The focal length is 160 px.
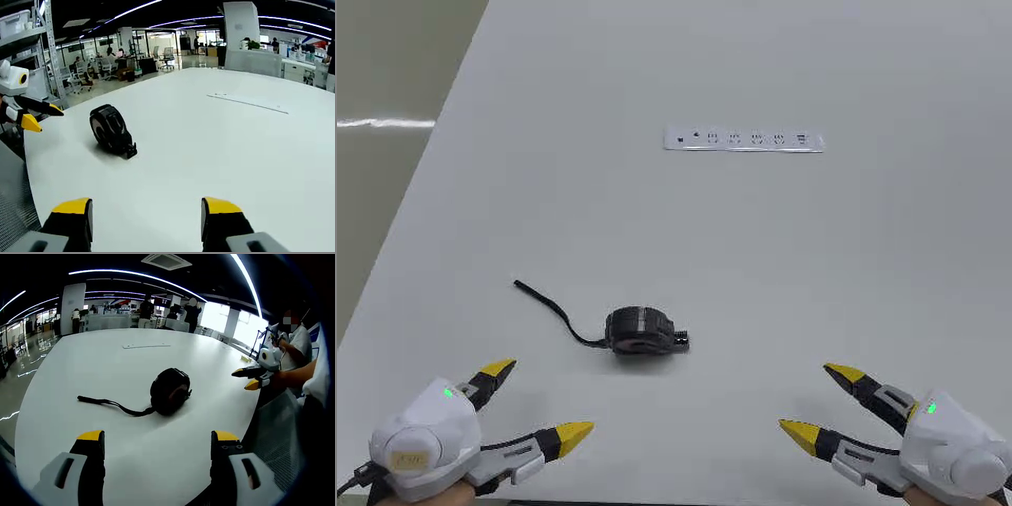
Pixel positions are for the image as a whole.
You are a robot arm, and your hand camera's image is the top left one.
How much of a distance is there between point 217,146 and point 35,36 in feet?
4.24

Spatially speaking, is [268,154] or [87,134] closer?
[268,154]

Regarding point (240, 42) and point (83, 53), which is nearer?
point (240, 42)

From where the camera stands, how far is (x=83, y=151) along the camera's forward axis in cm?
30.6

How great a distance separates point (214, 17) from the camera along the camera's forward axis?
473.8cm

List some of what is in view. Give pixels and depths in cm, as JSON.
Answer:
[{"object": "tape measure", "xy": [111, 129], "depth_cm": 26.9}]

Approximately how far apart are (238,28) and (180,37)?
2090 millimetres

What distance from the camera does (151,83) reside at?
2.571 feet

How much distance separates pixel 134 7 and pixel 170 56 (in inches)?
83.28

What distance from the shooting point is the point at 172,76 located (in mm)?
926

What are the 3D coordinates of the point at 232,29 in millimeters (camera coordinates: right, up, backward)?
(2230, 3122, -4355)

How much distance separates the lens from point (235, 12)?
401.5 cm

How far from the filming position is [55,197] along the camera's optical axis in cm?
19.1

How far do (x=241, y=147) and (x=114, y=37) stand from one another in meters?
6.09

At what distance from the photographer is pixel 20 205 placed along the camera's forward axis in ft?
0.53

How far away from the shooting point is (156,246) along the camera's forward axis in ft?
0.45

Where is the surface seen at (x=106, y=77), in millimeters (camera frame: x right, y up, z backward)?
(-1990, 1610, -4933)

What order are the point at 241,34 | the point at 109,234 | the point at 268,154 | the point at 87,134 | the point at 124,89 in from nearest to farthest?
the point at 109,234 < the point at 268,154 < the point at 87,134 < the point at 124,89 < the point at 241,34
